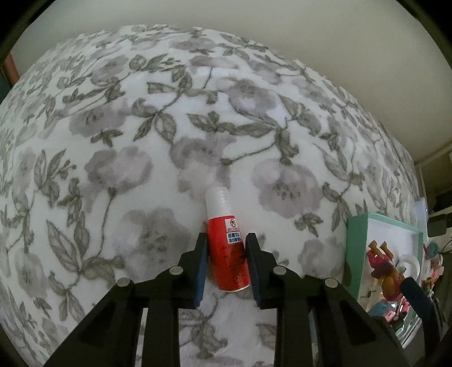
Can I get the width of the small red bottle? 2.2 cm
Identify the one closer to the camera: the floral bedspread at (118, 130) or the small red bottle. The small red bottle
Find the real distance, not the image one, between the floral bedspread at (118, 130) and the small red bottle at (226, 250). 14.7 cm
